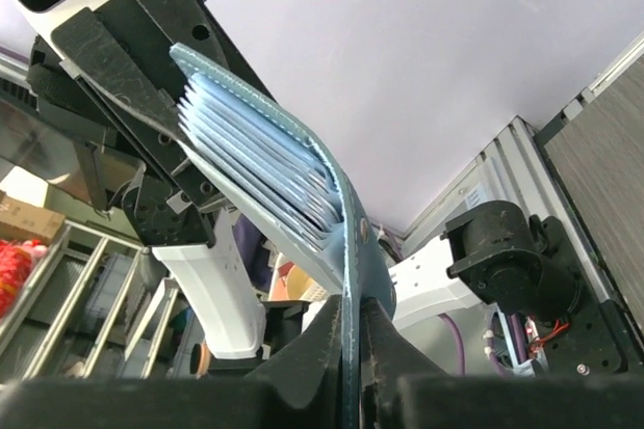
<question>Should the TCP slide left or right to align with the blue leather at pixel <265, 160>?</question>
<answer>left</answer>
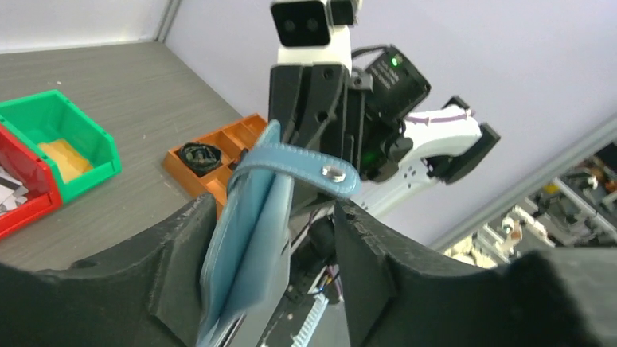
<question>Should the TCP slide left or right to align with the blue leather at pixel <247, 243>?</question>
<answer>left</answer>
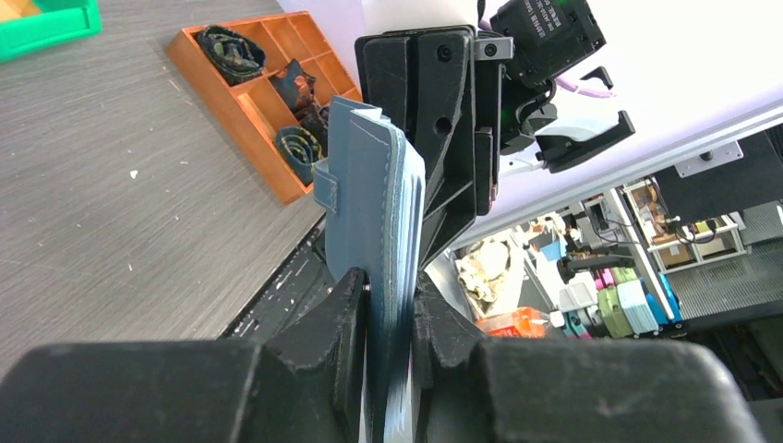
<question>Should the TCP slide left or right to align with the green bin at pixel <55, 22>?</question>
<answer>left</answer>
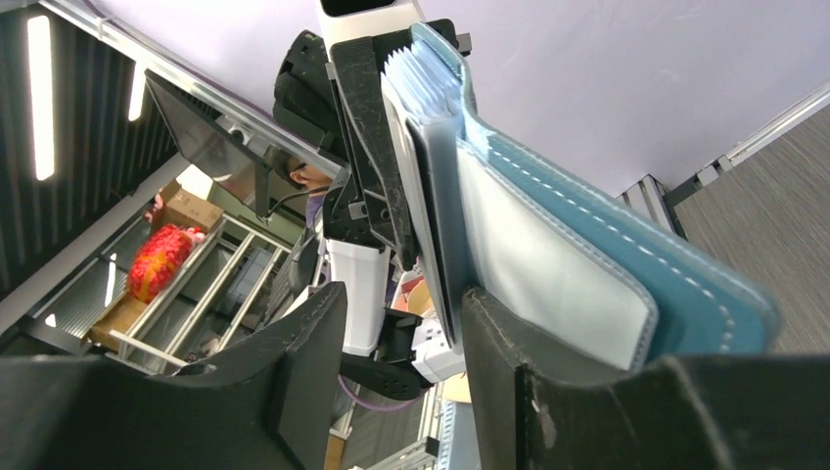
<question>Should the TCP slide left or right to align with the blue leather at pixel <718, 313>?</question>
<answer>right</answer>
